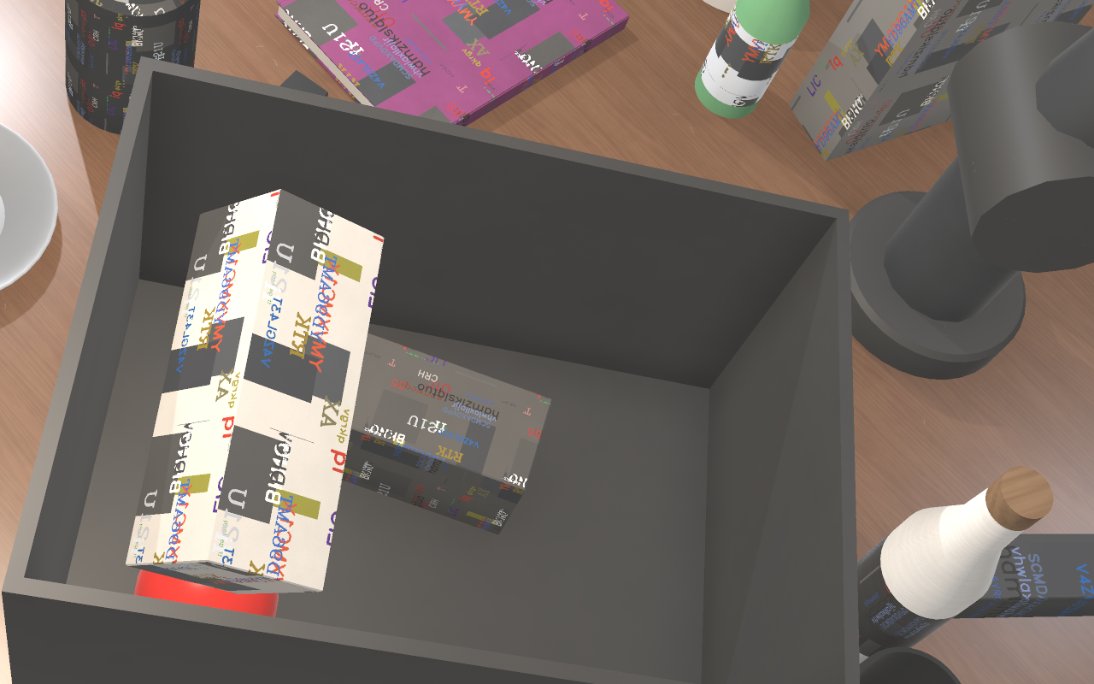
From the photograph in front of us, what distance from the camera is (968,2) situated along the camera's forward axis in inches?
43.07

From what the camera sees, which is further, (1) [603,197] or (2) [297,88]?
(2) [297,88]

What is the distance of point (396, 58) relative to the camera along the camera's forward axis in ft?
3.775

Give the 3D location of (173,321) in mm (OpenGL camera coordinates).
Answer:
(-237, 13, -1022)

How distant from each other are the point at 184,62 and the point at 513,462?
342 millimetres

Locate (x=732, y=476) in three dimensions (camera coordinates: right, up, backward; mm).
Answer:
(116, -85, -1013)

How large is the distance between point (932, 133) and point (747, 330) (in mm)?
335

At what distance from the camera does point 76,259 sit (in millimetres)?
1029

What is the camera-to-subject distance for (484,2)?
3.923ft

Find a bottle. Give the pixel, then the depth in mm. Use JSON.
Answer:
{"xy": [943, 561], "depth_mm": 892}

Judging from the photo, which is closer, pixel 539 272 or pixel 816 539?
pixel 816 539

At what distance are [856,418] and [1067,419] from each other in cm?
16.8

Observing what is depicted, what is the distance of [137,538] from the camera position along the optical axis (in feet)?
2.705

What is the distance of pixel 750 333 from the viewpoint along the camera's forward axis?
1.031 metres

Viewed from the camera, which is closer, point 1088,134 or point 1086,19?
point 1088,134

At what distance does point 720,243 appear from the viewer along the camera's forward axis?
3.101ft

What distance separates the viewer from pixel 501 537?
3.306ft

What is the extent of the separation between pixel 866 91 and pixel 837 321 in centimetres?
33.0

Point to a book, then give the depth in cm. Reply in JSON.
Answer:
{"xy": [446, 48], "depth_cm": 116.6}
